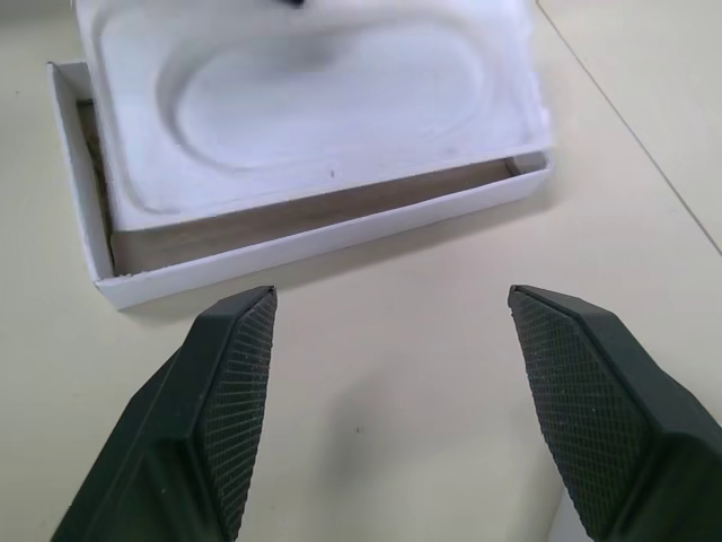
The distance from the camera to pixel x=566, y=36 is 27.2 centimeters.
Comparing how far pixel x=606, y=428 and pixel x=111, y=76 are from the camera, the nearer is pixel x=606, y=428.
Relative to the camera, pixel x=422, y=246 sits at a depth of 18.2 centimeters.
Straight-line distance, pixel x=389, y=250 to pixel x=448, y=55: 8.8 centimeters.
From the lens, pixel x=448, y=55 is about 18.9 centimeters away.
